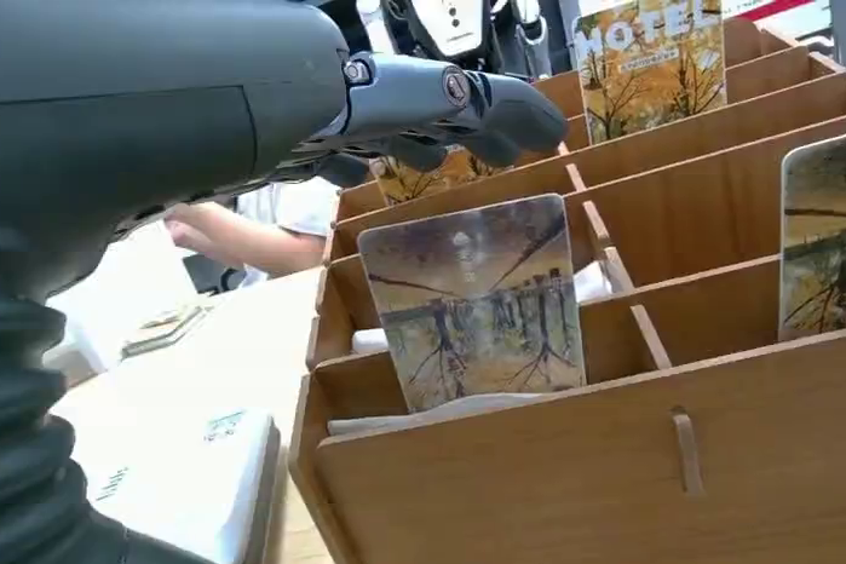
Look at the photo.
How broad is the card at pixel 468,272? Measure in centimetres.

Approximately 4.9 cm.

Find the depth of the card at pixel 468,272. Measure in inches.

Estimated at 5.0 in.

